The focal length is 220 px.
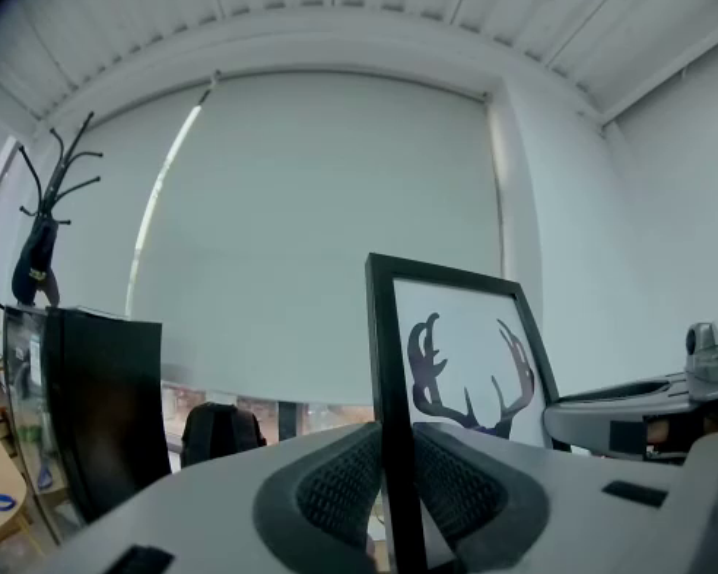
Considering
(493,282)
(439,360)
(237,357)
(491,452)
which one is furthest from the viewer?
(237,357)

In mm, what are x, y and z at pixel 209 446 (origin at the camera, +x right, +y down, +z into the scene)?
(-548, 526, 590)

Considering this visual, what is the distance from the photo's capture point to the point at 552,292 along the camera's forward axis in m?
0.641

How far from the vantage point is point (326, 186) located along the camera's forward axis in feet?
3.034

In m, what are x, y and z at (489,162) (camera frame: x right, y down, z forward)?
(0.685, -0.711, 1.023)

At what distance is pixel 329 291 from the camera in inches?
32.86

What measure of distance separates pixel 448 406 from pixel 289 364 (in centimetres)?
76.1

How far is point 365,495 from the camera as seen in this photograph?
0.260 ft

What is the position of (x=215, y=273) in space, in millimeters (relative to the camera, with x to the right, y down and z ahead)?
(-574, -64, 830)

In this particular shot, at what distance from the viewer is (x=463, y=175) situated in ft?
3.231

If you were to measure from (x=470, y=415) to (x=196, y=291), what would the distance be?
1.013 meters

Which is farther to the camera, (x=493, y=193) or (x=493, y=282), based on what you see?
(x=493, y=193)

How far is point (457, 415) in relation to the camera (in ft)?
0.360

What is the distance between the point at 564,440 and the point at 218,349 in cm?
97.9

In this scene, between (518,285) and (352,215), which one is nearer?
(518,285)

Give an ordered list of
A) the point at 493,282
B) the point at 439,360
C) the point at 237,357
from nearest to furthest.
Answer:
the point at 439,360 < the point at 493,282 < the point at 237,357

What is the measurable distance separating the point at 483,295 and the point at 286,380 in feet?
2.572

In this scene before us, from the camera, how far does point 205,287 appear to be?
0.818 m

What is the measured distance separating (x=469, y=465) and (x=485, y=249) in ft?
3.395

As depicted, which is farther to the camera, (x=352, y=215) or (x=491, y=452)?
(x=352, y=215)

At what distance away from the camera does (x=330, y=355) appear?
0.787 meters

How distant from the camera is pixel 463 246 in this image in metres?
0.902

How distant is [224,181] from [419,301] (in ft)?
3.681
